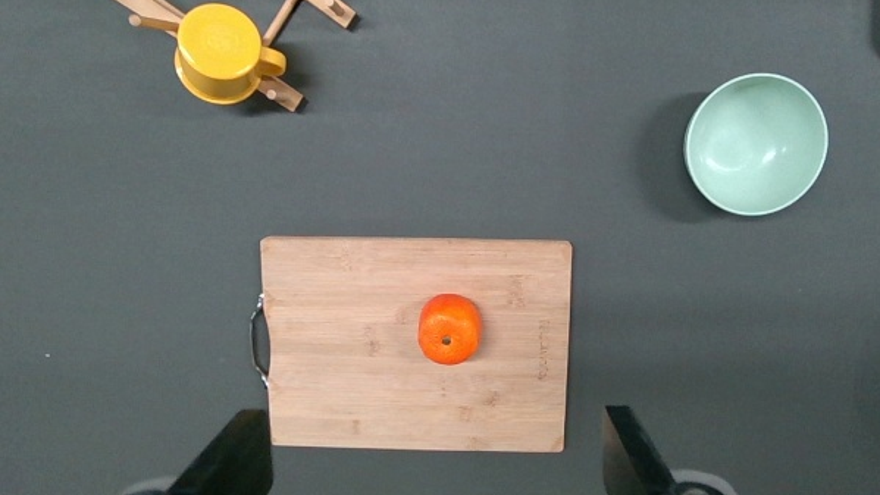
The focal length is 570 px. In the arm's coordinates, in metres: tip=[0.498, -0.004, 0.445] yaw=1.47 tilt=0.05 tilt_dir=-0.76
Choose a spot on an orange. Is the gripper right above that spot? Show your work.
Orange: pixel (448, 325)
Where the gripper would land: (478, 234)
Offset right in the picture ≈ -0.028 m
Offset up in the picture ≈ -0.080 m
Picture right, in the arm's axes = (cos(yaw), sin(yaw)) = (cos(1.47), sin(1.47)) = (0.101, 0.995)
Picture up, in the arm's axes = (-sin(yaw), cos(yaw)) = (-0.995, 0.101)
Move = offset right × picture right + offset up × picture up = -0.028 × (0.101, 0.995) + (-0.080) × (-0.995, 0.101) = (0.077, -0.036) m
Target = tip + move = (0.498, -0.004) + (0.077, -0.036) = (0.575, -0.040) m
Length of the move = √(0.077² + (-0.036)²) = 0.085 m
Lined up (within 0.02 m)? 0.085 ≥ 0.02, so no
